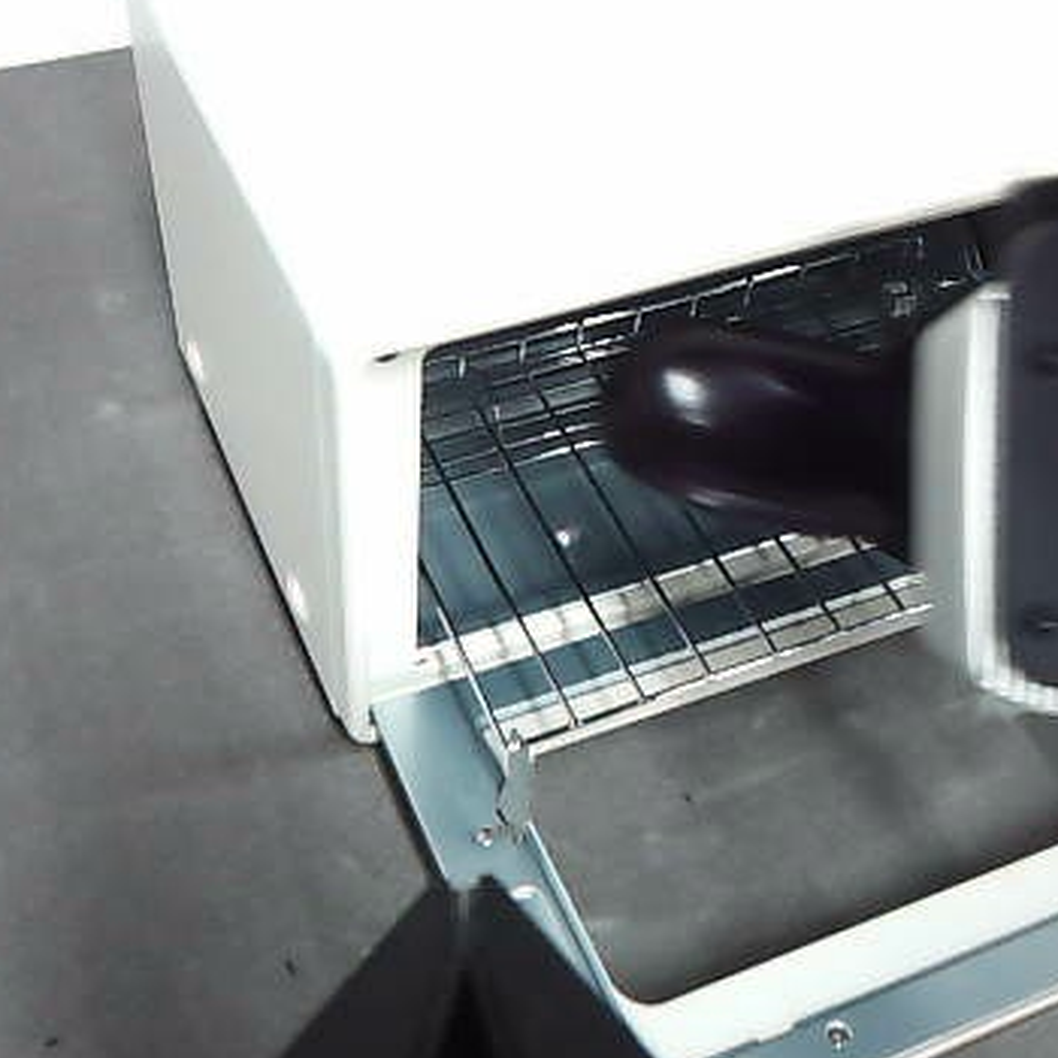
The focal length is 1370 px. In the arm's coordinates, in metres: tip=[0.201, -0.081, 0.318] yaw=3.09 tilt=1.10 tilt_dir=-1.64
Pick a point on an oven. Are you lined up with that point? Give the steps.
Oven: pixel (687, 71)
Going straight down, the gripper lands: below the picture
Offset right in the picture: about 0.064 m
Offset up in the picture: about 0.302 m
Picture right, in the arm's axes = (cos(yaw), sin(yaw)) = (cos(3.09), sin(3.09)) = (-0.999, 0.052)
Picture up, in the arm's axes = (-sin(yaw), cos(yaw)) = (-0.052, -0.999)
Move = offset right * picture right + offset up * picture up = 0.064 * (-0.999, 0.052) + 0.302 * (-0.052, -0.999) = (-0.080, -0.298) m
Goal = tip + move = (0.201, -0.081) + (-0.080, -0.298) = (0.121, -0.379) m
Distance to move = sqrt((-0.080)^2 + (-0.298)^2) = 0.309 m
Lined up (within 0.02 m)? 0.309 >= 0.02, so no
